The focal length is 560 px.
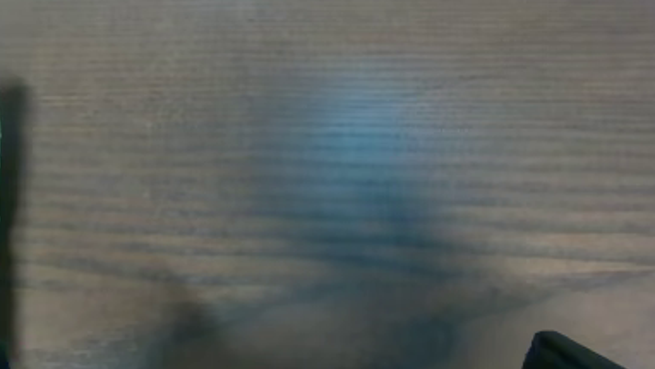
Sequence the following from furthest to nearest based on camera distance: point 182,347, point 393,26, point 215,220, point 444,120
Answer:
point 393,26 → point 444,120 → point 215,220 → point 182,347

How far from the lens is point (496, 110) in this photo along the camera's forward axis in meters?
0.229

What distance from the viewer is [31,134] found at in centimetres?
20.5

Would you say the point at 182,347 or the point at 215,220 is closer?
the point at 182,347

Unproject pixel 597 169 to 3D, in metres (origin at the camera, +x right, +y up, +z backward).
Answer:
(0.099, 0.006, -0.220)

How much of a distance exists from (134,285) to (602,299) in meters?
0.155

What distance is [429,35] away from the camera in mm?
245

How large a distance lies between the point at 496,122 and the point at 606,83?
52 millimetres

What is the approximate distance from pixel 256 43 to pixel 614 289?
16.1cm

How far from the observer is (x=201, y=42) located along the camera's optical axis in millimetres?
233

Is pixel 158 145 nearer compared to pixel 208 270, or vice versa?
pixel 208 270

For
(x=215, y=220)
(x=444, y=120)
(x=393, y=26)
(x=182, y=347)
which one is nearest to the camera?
(x=182, y=347)

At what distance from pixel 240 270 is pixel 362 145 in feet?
0.220

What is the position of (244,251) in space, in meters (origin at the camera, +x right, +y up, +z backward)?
(-0.029, -0.023, -0.192)

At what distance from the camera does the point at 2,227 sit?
18.7 centimetres

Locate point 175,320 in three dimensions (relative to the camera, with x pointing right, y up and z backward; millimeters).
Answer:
(-50, -44, -179)

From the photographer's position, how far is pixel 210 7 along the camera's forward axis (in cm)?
24.2

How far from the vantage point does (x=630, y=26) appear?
25.5 centimetres

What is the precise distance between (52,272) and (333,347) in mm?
98

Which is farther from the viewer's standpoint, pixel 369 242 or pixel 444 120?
pixel 444 120

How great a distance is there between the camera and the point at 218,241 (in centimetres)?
19.3

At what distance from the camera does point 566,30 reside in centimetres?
25.2

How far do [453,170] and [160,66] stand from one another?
0.125 meters
